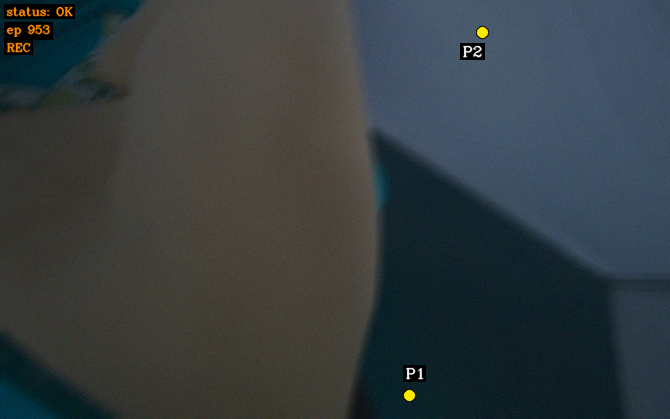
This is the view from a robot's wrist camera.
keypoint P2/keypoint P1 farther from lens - Keypoint P1
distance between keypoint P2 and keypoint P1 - 38.0 centimetres
